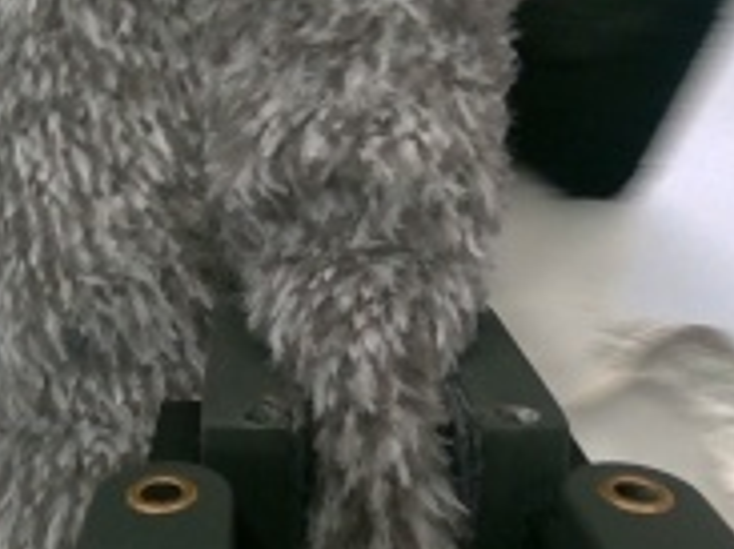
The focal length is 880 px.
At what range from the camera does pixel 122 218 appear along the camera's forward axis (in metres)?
0.10

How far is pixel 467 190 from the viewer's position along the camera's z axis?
3.65 inches

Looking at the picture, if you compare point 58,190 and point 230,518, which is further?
point 58,190

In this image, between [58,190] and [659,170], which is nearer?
[58,190]

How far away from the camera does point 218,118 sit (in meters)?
0.10

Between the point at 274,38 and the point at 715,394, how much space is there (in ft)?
0.48

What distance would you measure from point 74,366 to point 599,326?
144 mm

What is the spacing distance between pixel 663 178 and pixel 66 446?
0.561 ft

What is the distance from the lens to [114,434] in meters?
0.10

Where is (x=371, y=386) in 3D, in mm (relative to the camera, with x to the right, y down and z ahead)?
(0, 11, 82)

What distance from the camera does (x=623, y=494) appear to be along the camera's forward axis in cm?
7.6

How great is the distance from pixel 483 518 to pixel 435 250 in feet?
0.09

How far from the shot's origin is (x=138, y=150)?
0.343 feet

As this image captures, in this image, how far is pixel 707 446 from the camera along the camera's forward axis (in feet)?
0.65

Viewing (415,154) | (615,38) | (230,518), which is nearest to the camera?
(230,518)

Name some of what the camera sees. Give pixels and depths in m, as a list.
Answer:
- pinched cloth [270, 206]: 0.092 m

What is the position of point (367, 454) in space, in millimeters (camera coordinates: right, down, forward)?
(0, 16, 79)

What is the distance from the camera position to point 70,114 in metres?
0.11
